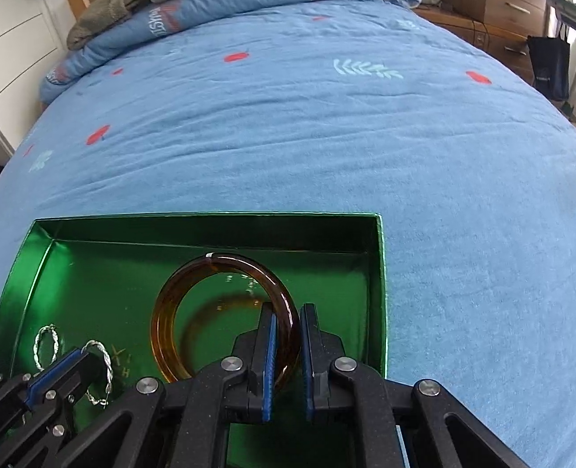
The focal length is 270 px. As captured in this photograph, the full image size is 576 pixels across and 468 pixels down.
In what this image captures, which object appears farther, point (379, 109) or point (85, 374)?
point (379, 109)

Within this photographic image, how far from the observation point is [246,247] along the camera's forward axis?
0.530 ft

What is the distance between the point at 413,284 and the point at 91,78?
103.9cm

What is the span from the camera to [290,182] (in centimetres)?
19.8

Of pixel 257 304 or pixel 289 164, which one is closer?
pixel 257 304

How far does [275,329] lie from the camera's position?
0.332 feet

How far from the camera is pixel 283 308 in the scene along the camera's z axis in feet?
0.38

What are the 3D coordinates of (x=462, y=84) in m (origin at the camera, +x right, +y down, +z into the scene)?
(0.233, -0.202, 0.272)

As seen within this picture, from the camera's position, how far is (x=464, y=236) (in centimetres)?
15.1

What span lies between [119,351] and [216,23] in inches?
35.03

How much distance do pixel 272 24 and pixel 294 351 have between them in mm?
680

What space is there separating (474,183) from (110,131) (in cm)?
43.6

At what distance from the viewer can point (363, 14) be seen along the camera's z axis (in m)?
0.54

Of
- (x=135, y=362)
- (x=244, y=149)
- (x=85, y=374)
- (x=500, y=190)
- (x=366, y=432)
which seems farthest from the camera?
(x=244, y=149)

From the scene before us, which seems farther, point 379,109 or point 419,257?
point 379,109

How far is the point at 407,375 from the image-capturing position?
11.3cm

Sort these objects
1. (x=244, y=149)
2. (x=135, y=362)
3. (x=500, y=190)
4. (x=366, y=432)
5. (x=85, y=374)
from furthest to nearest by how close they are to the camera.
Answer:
(x=244, y=149)
(x=500, y=190)
(x=135, y=362)
(x=85, y=374)
(x=366, y=432)

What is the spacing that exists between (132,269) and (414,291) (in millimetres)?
182

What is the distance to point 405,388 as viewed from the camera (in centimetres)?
6.8

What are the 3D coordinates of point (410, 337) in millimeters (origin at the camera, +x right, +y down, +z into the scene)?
(63, 53, 124)

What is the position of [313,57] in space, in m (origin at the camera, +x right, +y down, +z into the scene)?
(0.038, -0.262, 0.344)

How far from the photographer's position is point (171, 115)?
296 mm

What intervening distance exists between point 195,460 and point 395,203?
0.577ft
